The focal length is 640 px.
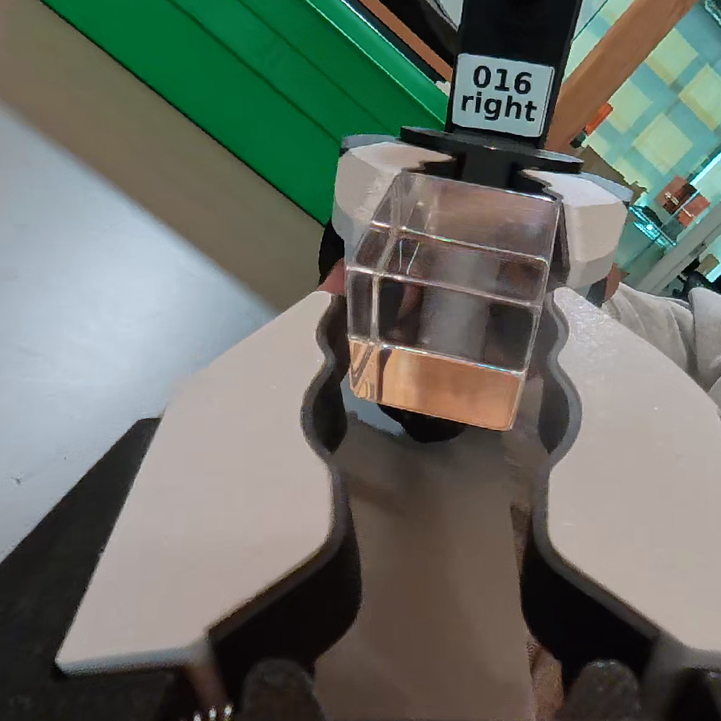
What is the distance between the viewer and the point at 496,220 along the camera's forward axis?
13.1 centimetres

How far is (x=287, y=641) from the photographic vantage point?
0.07m

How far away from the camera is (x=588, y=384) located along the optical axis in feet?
0.31

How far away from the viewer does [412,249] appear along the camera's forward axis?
0.13 m

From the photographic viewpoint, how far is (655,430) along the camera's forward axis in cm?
8.4

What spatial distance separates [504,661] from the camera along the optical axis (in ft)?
0.74

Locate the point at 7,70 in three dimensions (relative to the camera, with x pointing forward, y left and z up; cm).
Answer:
(31.1, 15.4, 13.2)

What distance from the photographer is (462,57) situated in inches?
9.87

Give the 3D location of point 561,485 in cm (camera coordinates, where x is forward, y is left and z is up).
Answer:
(7.8, -2.6, -1.6)

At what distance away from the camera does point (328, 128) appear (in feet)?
1.28

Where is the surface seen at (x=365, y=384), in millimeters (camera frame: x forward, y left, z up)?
(138, -3, -5)

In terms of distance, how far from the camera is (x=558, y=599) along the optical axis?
0.228 ft
